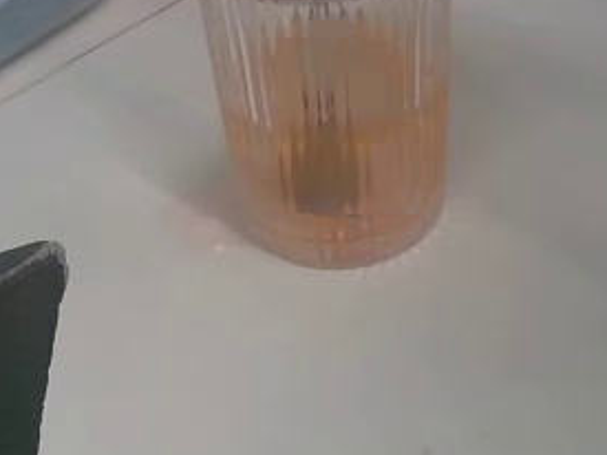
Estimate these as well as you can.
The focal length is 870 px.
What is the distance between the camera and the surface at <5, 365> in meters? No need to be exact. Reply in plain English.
Looks like 0.08 m.
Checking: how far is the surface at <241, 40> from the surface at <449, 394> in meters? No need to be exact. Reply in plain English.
Close to 0.11 m.
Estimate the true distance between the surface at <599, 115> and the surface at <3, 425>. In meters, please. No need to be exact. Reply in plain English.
approx 0.27 m
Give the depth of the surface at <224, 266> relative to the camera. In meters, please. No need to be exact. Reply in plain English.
0.27 m or so.
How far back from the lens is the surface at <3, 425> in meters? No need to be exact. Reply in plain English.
That's 0.08 m.
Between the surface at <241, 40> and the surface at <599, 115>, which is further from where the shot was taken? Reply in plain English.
It would be the surface at <599, 115>.
